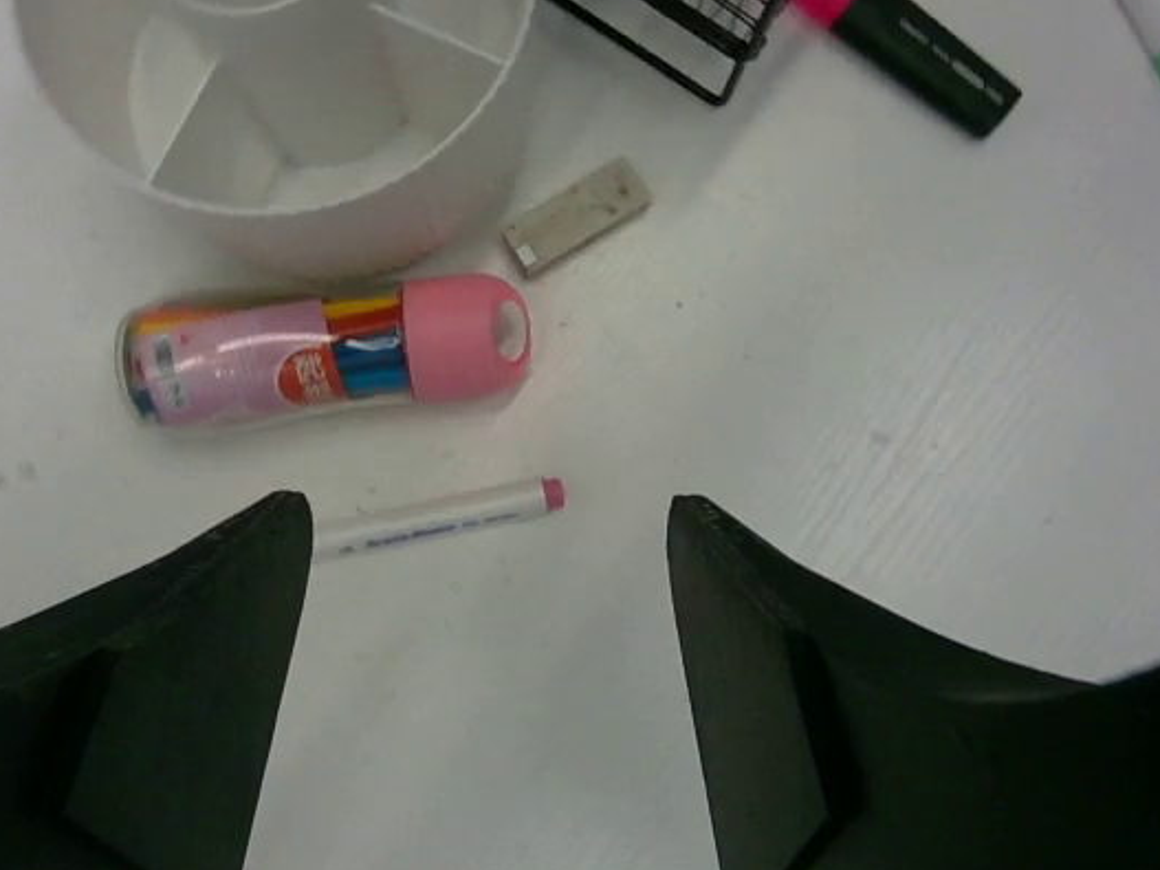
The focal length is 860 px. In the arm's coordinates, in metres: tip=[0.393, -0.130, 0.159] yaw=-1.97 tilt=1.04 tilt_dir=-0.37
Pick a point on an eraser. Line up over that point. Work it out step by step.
Eraser: pixel (610, 197)
Spot straight below the gripper: (525, 532)
Error right in the picture ~ 0.032 m
Error up in the picture ~ 0.121 m
Picture right, in the arm's axes = (cos(yaw), sin(yaw)) = (cos(-1.97), sin(-1.97)) = (-0.389, -0.921)
Picture up, in the arm's axes = (-sin(yaw), cos(yaw)) = (0.921, -0.389)
Move = error right * picture right + error up * picture up = 0.032 * (-0.389, -0.921) + 0.121 * (0.921, -0.389) = (0.099, -0.077) m
New position = tip + move = (0.393, -0.130) + (0.099, -0.077) = (0.492, -0.207) m
Length of the move = sqrt(0.099**2 + (-0.077)**2) = 0.125 m
Lined up before the move (within 0.02 m)? 0.125 >= 0.02, so no
